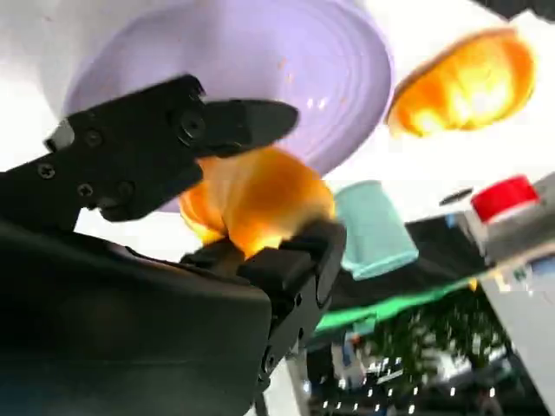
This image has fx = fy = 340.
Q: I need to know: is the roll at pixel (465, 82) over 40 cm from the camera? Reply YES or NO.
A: NO
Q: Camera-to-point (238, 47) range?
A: around 17.5 cm
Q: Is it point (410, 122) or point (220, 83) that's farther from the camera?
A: point (410, 122)
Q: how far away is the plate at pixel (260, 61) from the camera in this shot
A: around 18.7 cm
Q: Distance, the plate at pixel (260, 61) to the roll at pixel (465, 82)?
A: around 13.8 cm
